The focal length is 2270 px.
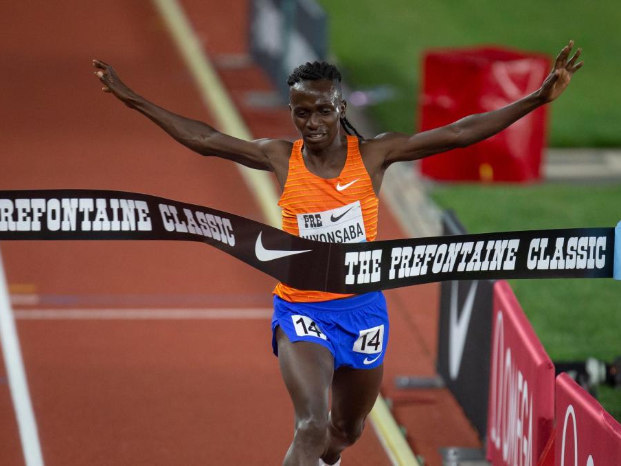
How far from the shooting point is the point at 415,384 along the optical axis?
17.5m

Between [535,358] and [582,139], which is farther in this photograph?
[582,139]

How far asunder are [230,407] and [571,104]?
1990 cm

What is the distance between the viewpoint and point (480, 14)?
4325 centimetres

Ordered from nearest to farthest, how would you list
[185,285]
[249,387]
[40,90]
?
[249,387] < [185,285] < [40,90]

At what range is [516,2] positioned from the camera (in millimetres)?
45065

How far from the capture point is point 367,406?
40.1 ft

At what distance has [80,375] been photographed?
57.1 feet

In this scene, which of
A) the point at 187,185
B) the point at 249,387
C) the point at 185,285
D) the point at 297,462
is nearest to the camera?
the point at 297,462

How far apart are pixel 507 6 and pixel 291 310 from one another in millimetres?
33405

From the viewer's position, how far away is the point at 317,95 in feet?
36.7

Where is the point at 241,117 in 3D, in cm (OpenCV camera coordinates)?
(-95, -158, 3106)

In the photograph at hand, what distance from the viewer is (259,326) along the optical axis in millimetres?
19640

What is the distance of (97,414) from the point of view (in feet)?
52.7

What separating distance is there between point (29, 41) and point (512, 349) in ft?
81.5

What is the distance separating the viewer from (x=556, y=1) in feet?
149

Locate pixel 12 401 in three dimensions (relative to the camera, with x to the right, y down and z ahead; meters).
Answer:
(-2.16, 1.23, 16.47)

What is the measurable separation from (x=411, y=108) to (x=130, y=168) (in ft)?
25.7

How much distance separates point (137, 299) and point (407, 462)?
639 cm

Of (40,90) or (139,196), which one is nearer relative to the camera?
(139,196)

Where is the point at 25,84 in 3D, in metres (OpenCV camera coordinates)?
(-4.18, -2.17, 33.22)

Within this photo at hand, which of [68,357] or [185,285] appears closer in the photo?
[68,357]

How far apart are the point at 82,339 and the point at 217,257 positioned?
4.27m
